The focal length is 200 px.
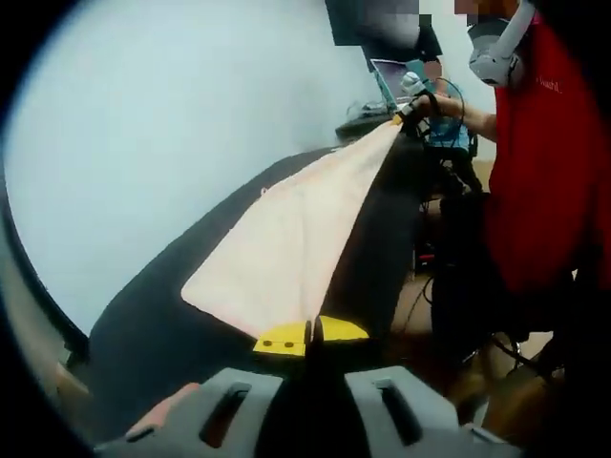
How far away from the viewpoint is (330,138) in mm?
1391

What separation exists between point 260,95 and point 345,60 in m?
1.52

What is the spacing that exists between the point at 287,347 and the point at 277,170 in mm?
819

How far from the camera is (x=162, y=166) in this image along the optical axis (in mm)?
535

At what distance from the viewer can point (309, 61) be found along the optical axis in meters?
1.13

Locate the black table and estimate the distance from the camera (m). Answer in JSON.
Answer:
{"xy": [154, 324], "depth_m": 0.248}

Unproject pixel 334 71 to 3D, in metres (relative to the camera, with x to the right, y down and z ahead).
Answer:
(0.222, -1.448, 1.412)

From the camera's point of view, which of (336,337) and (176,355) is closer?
(336,337)

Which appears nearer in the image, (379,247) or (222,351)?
(222,351)

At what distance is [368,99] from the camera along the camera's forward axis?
6.744ft

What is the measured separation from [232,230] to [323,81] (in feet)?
4.81

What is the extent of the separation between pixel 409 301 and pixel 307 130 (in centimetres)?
112.9

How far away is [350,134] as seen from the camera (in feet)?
4.80

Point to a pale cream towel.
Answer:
[291,244]

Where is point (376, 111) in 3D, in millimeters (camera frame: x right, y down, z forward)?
(599, -1075, 1528)

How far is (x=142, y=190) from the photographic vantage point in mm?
485

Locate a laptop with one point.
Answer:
(395, 81)

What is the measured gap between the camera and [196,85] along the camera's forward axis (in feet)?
1.85

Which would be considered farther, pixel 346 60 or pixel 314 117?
pixel 346 60

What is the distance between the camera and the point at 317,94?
1228mm
